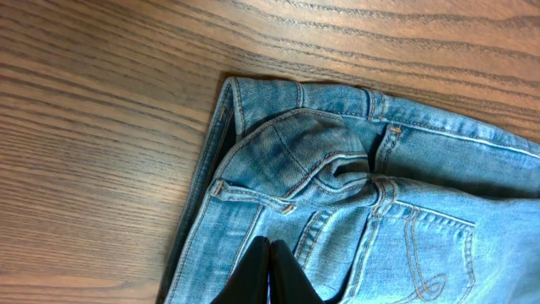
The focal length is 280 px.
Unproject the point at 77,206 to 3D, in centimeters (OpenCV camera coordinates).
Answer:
(-12.7, 3.5, 17.8)

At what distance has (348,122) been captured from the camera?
0.561 ft

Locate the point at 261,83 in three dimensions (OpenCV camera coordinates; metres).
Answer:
(-0.006, -0.038, 0.150)

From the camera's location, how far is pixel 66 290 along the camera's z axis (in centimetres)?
21.6

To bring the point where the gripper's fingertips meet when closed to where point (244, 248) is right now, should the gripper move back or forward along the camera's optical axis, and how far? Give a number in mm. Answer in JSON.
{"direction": "forward", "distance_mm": 86}

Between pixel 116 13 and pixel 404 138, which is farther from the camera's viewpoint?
pixel 404 138

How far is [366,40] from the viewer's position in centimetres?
15.4

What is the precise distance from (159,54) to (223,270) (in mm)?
140

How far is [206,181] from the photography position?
17.8cm

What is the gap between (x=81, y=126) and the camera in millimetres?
152

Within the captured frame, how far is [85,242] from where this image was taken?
0.19m

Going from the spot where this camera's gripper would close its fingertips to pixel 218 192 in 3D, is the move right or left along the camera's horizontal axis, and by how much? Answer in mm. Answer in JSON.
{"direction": "left", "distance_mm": 29}

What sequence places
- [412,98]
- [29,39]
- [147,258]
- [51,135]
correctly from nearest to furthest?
[29,39] < [51,135] < [412,98] < [147,258]

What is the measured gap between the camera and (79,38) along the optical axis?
0.427ft

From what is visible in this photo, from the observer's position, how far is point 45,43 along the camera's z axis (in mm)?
129

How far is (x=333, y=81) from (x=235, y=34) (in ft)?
0.20

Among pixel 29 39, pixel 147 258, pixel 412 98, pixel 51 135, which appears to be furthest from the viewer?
pixel 147 258

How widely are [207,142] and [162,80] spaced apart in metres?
0.04

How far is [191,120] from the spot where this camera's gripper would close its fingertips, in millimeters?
96

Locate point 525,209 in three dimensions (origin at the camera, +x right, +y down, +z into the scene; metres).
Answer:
(0.225, 0.050, 0.241)

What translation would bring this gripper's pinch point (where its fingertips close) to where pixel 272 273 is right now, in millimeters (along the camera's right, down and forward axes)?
(1, -1, -22)

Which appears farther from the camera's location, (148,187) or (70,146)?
(148,187)

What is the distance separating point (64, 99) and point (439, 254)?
28.4 centimetres

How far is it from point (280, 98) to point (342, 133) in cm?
4.2

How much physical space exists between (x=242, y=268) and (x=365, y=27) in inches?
5.52

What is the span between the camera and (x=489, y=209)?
224 millimetres

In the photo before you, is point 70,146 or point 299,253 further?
point 299,253
